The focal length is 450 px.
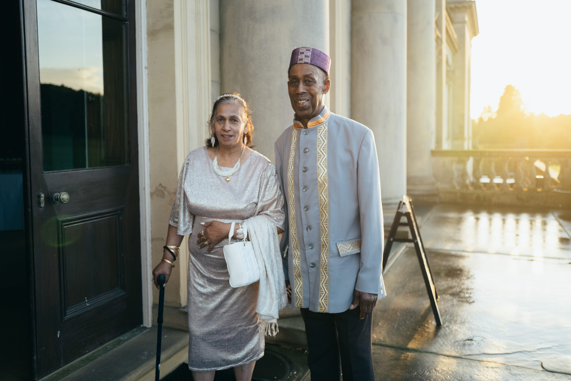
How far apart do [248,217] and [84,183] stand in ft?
4.39

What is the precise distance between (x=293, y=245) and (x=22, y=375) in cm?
201

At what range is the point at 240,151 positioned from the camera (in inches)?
96.1

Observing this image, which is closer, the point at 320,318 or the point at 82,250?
the point at 320,318

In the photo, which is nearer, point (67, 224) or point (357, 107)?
point (67, 224)

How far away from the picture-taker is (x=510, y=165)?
43.5 feet

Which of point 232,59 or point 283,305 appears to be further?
point 232,59

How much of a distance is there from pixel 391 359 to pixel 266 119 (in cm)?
204

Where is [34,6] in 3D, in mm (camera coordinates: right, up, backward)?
(-1488, 1089, -2668)

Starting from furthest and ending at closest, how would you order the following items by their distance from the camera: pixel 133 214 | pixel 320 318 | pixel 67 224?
pixel 133 214 → pixel 67 224 → pixel 320 318

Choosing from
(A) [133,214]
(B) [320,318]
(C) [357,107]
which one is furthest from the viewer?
(C) [357,107]

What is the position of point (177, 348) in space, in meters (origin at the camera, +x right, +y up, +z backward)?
(-0.79, -1.16, -3.29)

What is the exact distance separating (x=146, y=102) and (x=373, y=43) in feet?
14.2

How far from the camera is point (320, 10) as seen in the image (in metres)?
3.68

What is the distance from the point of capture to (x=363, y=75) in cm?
682

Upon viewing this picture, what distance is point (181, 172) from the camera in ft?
7.93

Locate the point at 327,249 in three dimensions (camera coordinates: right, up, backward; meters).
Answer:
(0.20, -0.28, -2.16)

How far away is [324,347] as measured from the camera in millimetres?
2295

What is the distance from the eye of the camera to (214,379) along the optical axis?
9.81ft

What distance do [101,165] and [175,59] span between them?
95 cm

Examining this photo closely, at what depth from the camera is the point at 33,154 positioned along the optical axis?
2670 millimetres

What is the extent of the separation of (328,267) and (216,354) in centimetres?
83

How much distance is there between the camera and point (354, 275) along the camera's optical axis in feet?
7.08
